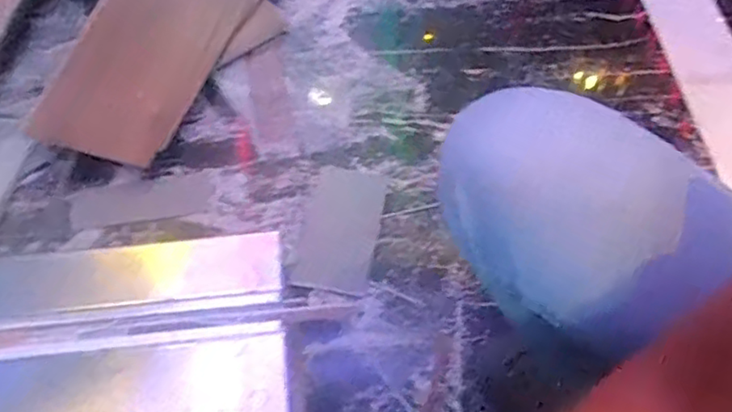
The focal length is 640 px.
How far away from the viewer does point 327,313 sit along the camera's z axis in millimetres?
514

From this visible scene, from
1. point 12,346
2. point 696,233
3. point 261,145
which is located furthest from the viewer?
point 261,145

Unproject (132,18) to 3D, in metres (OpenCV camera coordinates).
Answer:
(-0.344, -0.276, 0.937)

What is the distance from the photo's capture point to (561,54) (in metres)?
0.997

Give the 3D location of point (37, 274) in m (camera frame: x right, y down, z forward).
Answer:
(-0.411, 0.086, 0.799)

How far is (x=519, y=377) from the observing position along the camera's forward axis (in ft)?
2.409

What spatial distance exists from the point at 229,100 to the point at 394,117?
0.247 metres

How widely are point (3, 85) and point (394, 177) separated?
589mm

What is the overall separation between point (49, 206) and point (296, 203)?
1.078ft

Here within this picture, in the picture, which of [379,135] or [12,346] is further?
[379,135]

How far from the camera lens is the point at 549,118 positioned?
1.376 ft

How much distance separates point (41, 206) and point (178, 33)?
321mm

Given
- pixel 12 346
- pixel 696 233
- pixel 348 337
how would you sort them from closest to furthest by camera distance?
pixel 696 233 → pixel 12 346 → pixel 348 337

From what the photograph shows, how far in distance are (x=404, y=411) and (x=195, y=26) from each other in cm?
64.6

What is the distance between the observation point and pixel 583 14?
3.354 feet

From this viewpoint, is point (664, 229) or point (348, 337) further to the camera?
point (348, 337)

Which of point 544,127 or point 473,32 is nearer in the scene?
point 544,127

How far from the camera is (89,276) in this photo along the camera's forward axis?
2.646 ft

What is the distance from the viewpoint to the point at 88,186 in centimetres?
86.0

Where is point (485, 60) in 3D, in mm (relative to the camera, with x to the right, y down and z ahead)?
(186, -225, 989)

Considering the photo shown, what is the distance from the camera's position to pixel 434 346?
2.502 ft

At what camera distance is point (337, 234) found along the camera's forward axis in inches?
33.21

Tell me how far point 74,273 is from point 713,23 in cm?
99.9
